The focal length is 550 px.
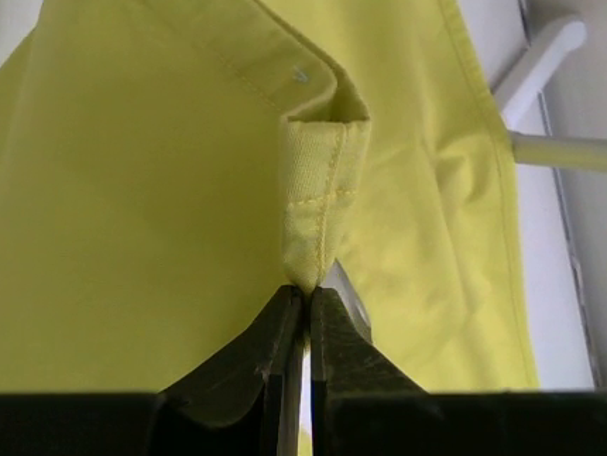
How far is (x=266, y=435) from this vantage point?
0.07 metres

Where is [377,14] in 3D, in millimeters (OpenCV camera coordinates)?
(49, -140, 363)

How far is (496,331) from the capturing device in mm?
541

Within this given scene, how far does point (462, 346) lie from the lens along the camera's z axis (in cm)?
51.0

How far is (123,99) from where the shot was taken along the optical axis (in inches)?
6.05

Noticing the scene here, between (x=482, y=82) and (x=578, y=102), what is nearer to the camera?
(x=482, y=82)

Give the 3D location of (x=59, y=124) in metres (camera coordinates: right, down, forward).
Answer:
(-0.069, -0.029, 0.160)

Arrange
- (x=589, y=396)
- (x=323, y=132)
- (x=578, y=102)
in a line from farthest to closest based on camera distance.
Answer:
1. (x=578, y=102)
2. (x=323, y=132)
3. (x=589, y=396)

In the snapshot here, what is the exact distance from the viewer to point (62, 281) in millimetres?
165

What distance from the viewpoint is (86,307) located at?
163 millimetres

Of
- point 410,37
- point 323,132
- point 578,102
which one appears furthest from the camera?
point 578,102

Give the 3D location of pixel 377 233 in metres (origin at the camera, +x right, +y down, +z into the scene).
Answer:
(0.052, 0.004, 0.387)

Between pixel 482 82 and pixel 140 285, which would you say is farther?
pixel 482 82

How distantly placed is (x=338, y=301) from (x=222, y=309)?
0.04 m

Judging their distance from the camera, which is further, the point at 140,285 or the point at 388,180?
the point at 388,180

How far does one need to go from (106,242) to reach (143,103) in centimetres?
4.1

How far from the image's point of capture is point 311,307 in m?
0.13

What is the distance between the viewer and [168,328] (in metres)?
0.16

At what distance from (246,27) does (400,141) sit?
265 mm

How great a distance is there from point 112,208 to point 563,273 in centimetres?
61.8

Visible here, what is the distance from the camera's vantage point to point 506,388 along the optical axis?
1.889 ft

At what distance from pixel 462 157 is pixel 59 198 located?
0.33 meters

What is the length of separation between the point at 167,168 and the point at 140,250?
2.5 centimetres
